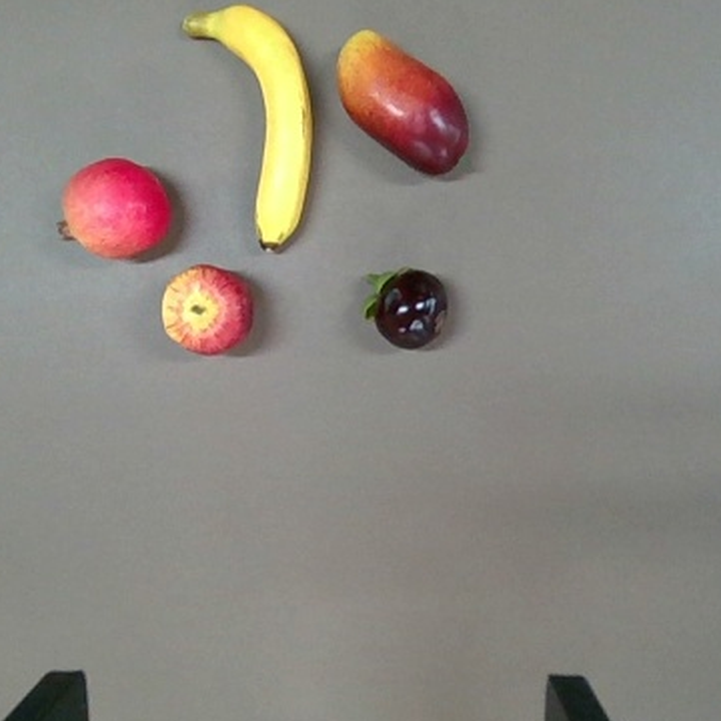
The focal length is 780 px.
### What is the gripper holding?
The gripper isn't holding or touching anything.

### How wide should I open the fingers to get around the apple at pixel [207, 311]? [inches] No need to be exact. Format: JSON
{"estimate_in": 3}

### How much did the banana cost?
Can't tell from the photo.

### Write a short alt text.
A banana and several other pieces of produce lie on a plain gray surface.

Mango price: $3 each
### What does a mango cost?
$3 each

